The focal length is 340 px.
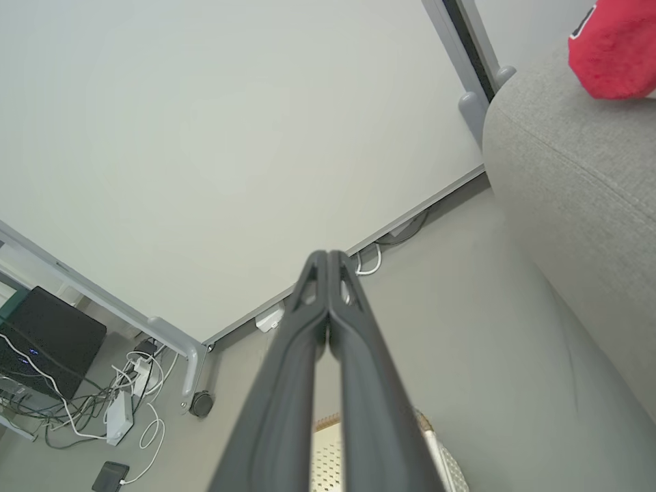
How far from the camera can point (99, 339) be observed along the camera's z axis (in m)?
2.054

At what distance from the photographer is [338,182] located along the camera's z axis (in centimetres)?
73.0

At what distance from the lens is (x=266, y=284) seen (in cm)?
88.6

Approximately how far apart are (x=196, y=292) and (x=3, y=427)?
2203 millimetres

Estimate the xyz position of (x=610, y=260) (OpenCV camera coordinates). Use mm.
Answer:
(195, 10, 223)

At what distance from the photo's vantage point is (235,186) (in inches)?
28.27

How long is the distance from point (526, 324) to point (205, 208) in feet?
2.181

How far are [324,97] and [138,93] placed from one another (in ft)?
1.113

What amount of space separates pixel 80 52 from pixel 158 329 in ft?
2.246

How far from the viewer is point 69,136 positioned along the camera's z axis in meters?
0.630

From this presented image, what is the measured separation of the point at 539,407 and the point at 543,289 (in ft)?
0.641

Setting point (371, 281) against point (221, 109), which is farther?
point (371, 281)

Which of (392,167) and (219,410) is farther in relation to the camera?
(219,410)

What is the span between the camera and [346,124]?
659mm

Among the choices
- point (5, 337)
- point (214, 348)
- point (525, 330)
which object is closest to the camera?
point (525, 330)

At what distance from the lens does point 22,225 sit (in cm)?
73.1

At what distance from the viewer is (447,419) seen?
51.5 cm

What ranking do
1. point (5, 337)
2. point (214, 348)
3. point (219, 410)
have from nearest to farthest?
point (219, 410)
point (214, 348)
point (5, 337)

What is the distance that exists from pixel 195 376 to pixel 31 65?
784mm

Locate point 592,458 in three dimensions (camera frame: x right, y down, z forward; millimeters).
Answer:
(316, 255, 379)

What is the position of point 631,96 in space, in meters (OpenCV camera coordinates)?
(0.206, -0.102, 0.214)

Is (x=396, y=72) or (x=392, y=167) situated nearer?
(x=396, y=72)

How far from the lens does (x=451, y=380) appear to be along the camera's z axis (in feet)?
1.807
